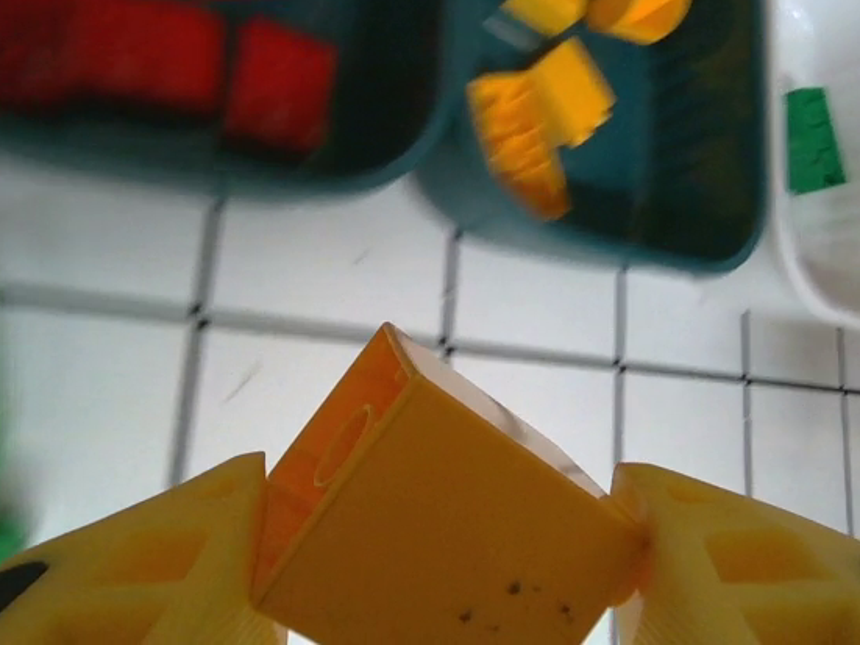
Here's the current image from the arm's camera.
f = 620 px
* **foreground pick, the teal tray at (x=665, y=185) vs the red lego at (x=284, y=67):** the red lego
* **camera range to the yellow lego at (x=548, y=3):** 11.3 in
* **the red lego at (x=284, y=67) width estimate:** 1.4 in
